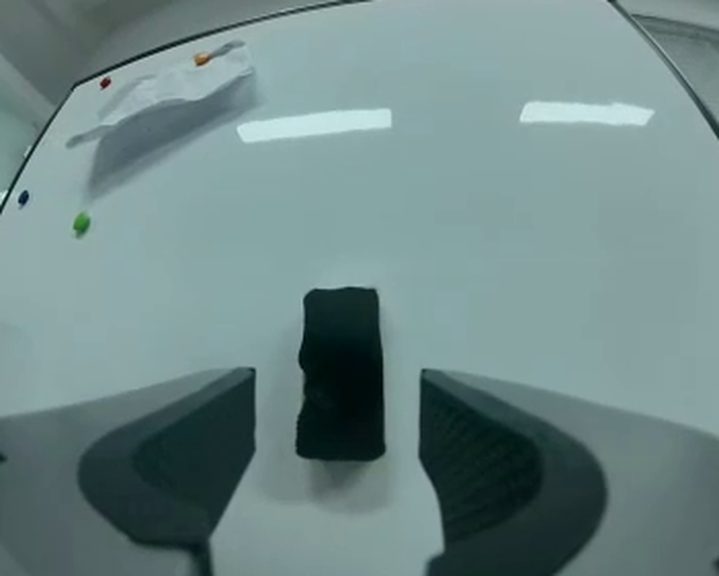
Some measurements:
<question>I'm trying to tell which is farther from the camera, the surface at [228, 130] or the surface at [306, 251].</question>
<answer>The surface at [228, 130].</answer>
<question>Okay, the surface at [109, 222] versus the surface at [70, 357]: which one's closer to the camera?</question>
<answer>The surface at [70, 357].</answer>
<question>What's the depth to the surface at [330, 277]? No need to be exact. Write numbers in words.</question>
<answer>Twenty-four centimetres.</answer>
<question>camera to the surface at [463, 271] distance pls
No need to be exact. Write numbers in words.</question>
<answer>Twenty-three centimetres.</answer>
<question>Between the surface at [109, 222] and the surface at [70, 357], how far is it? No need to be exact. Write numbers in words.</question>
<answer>Sixteen centimetres.</answer>
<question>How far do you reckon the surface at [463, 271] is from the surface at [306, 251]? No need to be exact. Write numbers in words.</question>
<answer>Thirteen centimetres.</answer>
